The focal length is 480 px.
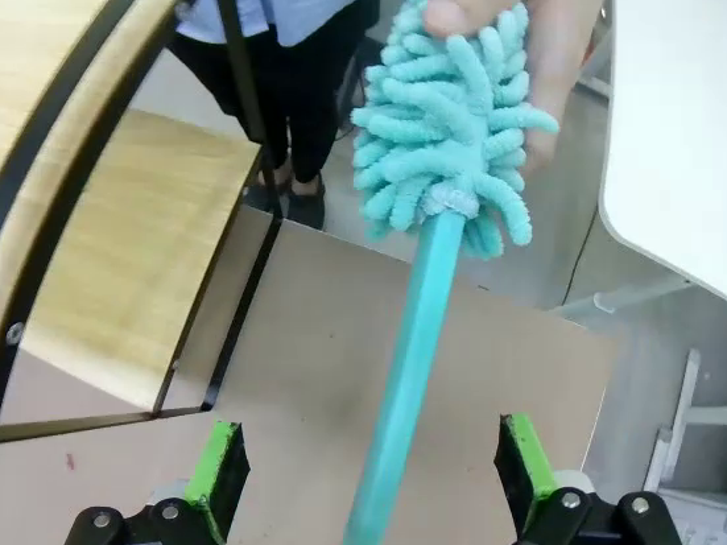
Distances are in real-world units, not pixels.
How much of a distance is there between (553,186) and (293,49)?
3.960 ft

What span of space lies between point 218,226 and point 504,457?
0.244 metres

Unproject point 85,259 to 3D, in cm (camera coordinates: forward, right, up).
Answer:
(29.6, -19.5, 1.0)

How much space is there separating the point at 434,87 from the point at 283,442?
1.236 feet

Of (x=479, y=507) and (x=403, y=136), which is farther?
(x=479, y=507)

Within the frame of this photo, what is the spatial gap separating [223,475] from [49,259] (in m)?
0.089

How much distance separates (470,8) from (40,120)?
133mm

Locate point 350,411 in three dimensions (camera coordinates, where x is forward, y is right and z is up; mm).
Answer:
(445, -12, -133)

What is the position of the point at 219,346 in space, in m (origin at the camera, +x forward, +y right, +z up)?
(0.448, -0.140, -0.072)

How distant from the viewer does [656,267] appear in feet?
4.891

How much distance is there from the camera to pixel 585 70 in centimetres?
157.1

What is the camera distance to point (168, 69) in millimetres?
1452

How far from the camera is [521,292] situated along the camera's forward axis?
4.625 feet

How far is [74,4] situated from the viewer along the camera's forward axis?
0.462 ft

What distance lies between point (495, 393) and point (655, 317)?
4.394 ft

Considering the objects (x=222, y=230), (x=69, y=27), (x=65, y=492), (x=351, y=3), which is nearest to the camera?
(x=69, y=27)

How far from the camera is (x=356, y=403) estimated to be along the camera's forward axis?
0.447 metres

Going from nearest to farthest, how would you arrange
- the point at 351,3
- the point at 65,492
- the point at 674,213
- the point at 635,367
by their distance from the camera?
the point at 65,492 → the point at 351,3 → the point at 674,213 → the point at 635,367

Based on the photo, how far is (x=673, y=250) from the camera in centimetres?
53.1

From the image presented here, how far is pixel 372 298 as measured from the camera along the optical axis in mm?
472

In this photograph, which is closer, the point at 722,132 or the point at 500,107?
the point at 500,107

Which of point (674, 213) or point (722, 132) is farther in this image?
point (722, 132)

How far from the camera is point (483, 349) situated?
0.471 meters
